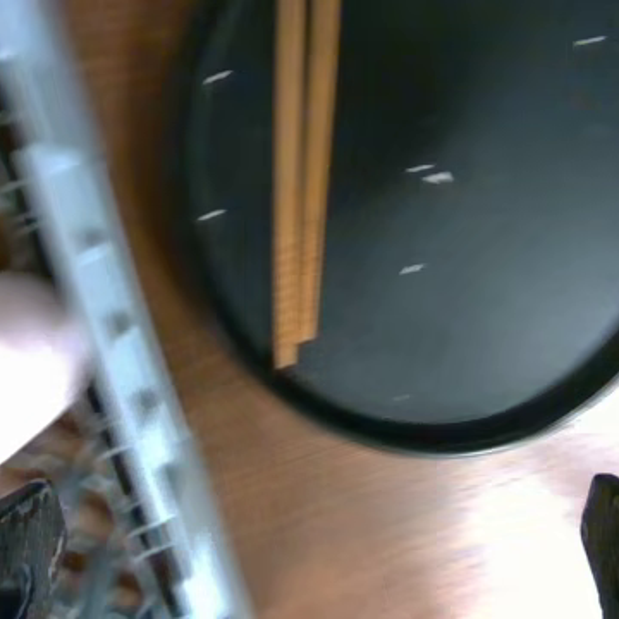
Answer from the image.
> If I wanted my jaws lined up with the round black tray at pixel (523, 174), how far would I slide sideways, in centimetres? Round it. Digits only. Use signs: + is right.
12
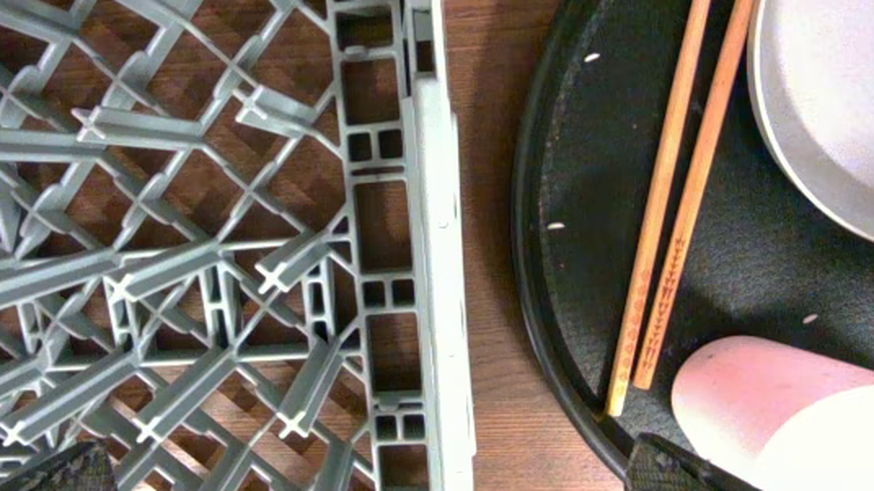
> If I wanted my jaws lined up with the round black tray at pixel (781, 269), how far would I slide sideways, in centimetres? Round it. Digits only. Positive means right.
19
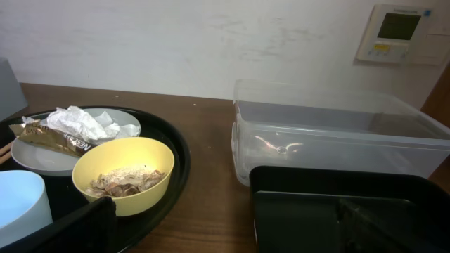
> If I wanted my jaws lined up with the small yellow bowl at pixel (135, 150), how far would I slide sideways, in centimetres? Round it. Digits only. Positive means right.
-13
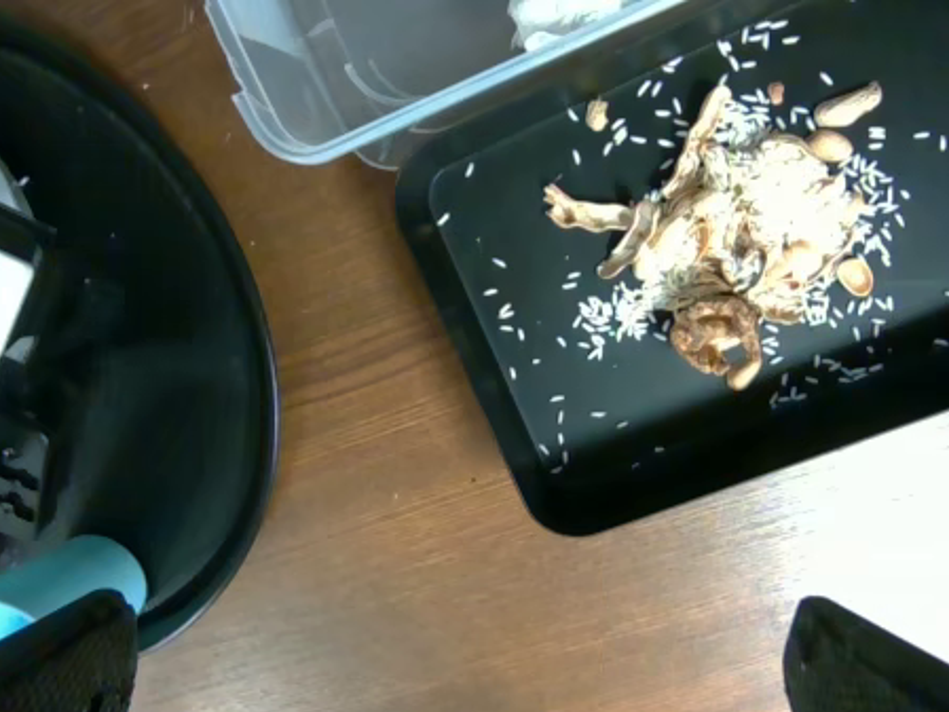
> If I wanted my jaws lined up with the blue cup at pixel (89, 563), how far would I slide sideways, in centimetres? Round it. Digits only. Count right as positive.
-19
